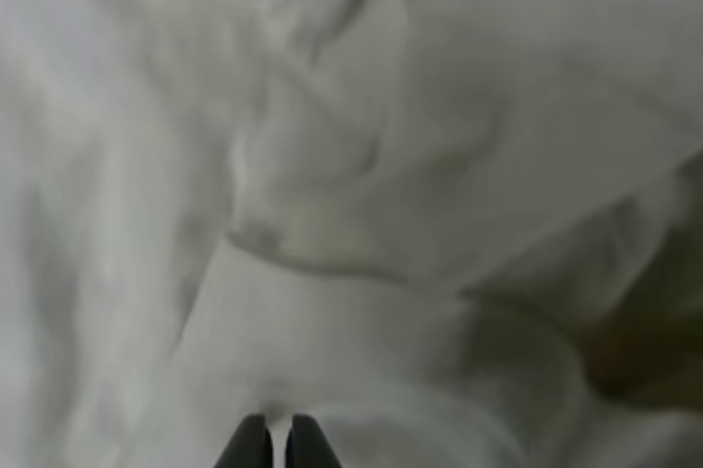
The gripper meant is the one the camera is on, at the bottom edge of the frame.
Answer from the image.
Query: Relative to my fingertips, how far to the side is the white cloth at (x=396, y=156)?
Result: 2.1cm right
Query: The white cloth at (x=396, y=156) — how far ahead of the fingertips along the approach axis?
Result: 3.6cm
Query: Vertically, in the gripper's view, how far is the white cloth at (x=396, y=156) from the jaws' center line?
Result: 3.4cm up
